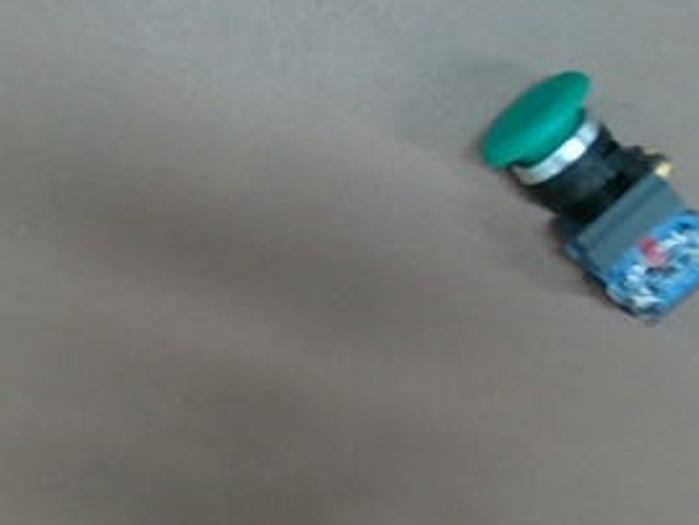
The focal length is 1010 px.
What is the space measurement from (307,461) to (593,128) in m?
0.149

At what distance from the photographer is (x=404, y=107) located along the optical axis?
1.114 ft

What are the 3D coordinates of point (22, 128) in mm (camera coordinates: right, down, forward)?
(-108, -44, 331)

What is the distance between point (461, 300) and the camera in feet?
1.160

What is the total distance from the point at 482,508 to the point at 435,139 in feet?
0.444

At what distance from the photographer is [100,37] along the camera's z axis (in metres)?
0.328

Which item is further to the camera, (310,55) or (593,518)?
(593,518)

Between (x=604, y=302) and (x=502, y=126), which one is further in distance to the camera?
(x=604, y=302)

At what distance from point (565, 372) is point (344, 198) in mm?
100

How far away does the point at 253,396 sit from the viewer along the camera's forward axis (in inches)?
13.98

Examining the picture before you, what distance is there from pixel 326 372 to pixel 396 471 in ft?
0.151

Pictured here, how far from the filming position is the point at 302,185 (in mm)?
342

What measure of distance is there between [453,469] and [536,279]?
7.5 cm

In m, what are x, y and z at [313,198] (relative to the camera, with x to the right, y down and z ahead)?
(-0.013, -0.021, 0.343)

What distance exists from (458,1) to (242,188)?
0.090 metres

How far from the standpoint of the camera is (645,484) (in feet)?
1.222

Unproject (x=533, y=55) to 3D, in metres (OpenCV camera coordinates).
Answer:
(0.058, -0.065, 0.340)

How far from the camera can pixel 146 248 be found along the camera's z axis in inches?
13.46

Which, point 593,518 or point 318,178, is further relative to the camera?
point 593,518

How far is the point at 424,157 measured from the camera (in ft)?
1.126

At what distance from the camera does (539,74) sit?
13.42 inches
